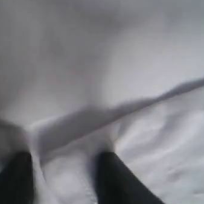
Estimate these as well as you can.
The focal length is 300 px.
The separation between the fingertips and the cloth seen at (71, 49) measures 1.9 inches.
